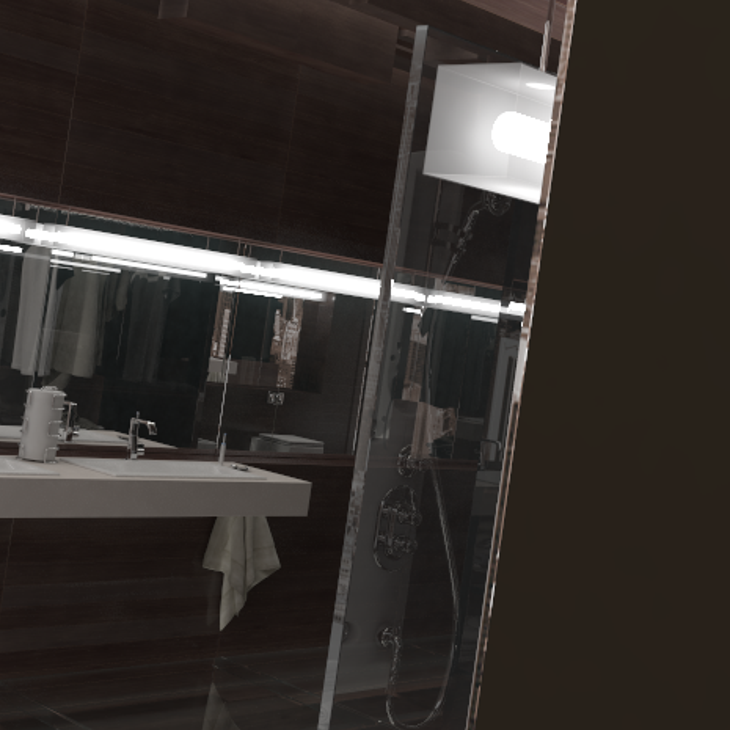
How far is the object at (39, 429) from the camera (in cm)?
495.7
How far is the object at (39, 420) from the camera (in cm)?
496.5
